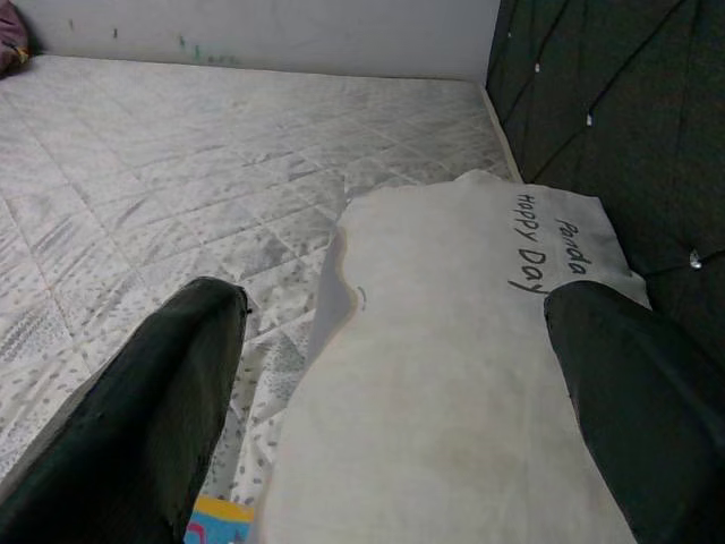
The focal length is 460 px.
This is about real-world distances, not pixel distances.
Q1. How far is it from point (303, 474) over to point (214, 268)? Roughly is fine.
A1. 39 centimetres

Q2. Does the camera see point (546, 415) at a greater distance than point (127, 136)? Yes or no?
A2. no

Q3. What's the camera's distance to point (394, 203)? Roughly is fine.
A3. 52 centimetres

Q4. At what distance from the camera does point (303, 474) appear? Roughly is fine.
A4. 29 centimetres

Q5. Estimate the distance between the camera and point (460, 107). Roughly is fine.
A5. 108 centimetres

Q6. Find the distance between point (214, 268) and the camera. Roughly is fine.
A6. 62 centimetres

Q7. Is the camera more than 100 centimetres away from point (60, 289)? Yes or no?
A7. no

